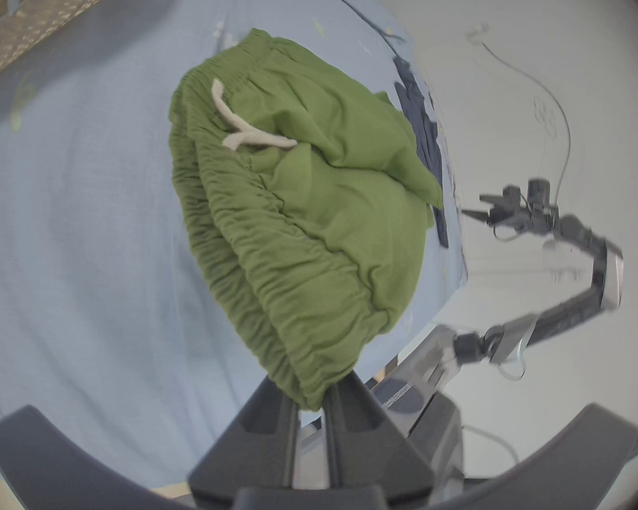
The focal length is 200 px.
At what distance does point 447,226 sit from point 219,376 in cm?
78.6

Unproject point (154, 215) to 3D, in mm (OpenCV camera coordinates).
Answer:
(-101, -24, 101)

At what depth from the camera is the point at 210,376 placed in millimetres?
115

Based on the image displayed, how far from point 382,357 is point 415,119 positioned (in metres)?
0.630

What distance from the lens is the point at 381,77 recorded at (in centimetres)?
39.1

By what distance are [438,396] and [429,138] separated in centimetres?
75.9

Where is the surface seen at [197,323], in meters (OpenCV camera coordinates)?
(-0.078, 0.045, 0.115)

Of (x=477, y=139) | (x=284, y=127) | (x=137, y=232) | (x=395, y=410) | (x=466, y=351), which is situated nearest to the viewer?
(x=137, y=232)

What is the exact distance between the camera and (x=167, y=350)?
0.324 ft

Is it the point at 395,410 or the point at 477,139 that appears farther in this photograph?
the point at 477,139

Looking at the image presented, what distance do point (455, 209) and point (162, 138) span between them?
1.041 metres

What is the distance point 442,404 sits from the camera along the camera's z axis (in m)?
0.233

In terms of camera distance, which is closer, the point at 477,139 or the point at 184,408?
the point at 184,408

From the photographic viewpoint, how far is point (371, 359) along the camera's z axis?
0.835 ft

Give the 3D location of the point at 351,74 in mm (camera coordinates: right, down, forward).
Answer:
(62, -320, 284)

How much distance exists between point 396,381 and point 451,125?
116.3 cm

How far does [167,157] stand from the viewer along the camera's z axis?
10.4cm

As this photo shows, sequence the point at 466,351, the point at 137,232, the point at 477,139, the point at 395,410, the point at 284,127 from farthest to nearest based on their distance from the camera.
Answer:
the point at 477,139 > the point at 466,351 > the point at 395,410 > the point at 284,127 > the point at 137,232

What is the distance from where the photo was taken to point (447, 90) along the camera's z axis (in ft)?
2.615

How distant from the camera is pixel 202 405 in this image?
107 millimetres

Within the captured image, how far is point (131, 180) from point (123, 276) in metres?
0.059

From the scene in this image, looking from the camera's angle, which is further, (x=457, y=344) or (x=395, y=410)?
(x=457, y=344)

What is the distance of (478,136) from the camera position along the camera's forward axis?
2.423 feet
